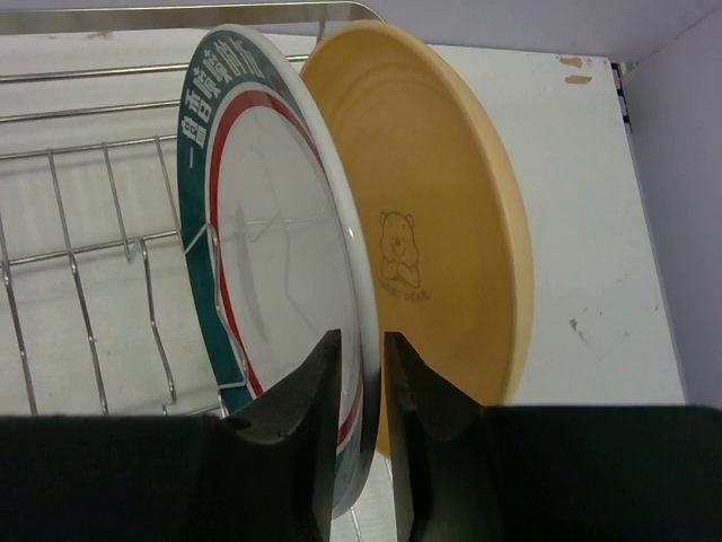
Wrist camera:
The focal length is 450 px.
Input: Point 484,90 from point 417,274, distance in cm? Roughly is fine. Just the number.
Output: 26
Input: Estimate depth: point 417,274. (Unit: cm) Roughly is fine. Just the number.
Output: 20
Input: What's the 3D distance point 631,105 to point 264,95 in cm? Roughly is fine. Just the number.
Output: 45
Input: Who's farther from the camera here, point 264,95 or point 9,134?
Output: point 9,134
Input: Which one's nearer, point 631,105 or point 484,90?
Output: point 484,90
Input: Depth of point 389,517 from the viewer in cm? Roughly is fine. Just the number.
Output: 30
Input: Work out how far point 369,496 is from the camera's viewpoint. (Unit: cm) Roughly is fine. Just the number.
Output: 30
